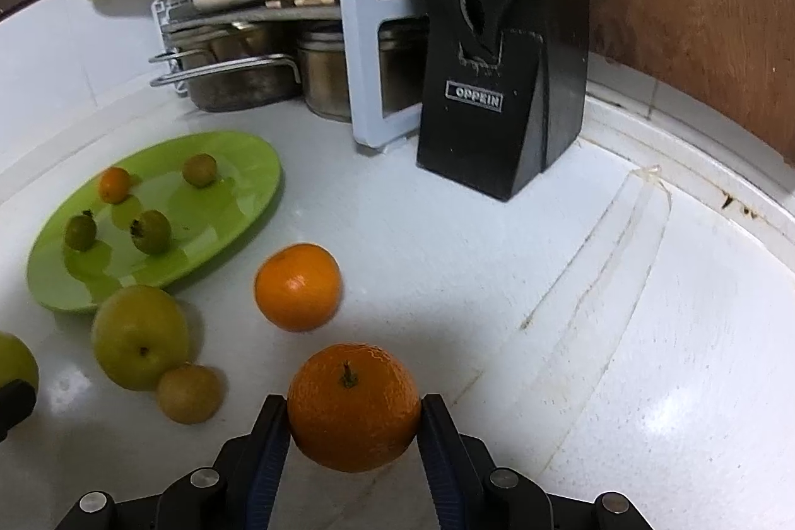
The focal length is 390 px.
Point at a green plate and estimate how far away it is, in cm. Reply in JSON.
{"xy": [69, 279], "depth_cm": 21.8}
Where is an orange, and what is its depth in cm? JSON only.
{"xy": [353, 399], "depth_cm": 10.1}
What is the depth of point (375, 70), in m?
0.244
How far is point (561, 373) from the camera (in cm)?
16.2
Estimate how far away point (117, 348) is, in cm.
14.3
